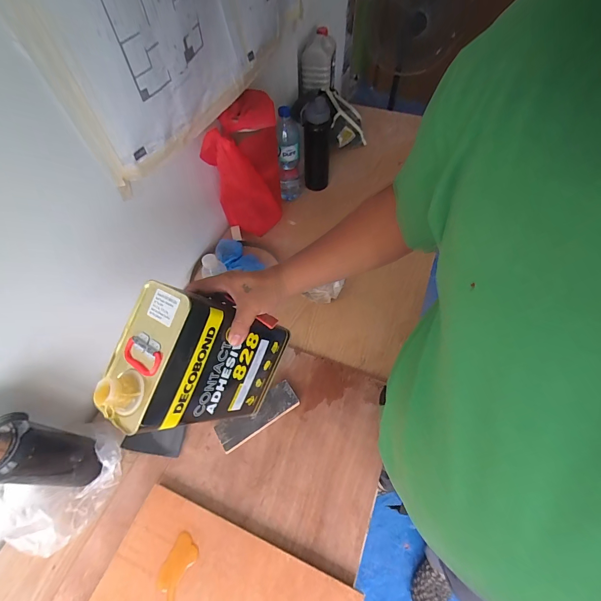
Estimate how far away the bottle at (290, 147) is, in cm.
94.2
